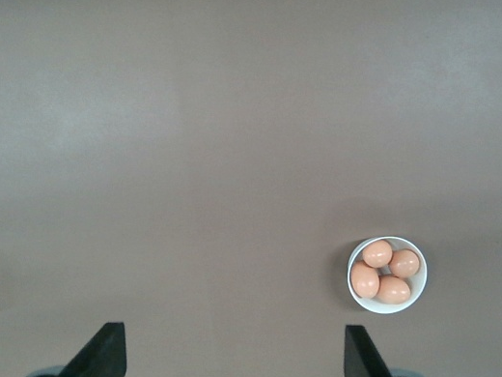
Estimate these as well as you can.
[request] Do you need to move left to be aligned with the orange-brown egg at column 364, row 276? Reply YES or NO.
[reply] NO.
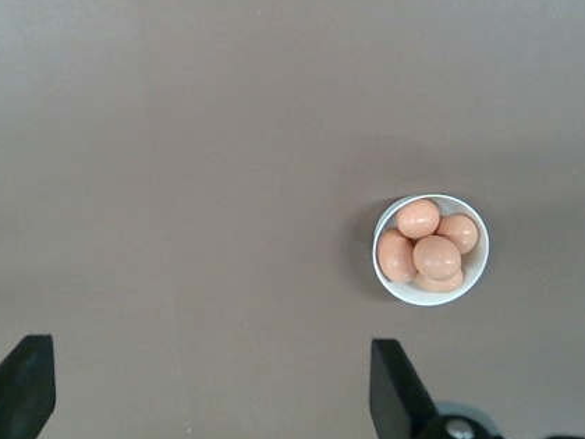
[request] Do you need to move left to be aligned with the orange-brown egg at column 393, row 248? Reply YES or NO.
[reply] NO.
